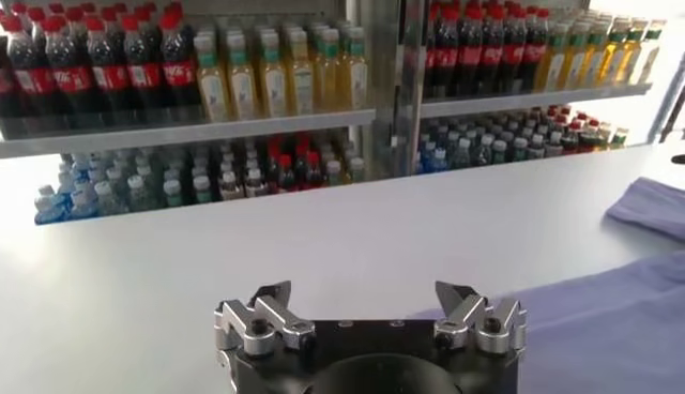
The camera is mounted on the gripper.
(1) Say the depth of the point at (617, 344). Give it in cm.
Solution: Around 25.2 cm.
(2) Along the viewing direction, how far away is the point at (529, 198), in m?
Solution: Around 0.423 m.
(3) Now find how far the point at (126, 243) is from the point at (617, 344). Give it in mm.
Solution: Straight line: 428 mm.
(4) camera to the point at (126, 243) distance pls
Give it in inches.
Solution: About 13.6 in.
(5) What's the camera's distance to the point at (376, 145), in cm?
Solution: About 101.0 cm.
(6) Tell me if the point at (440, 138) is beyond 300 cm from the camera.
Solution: no
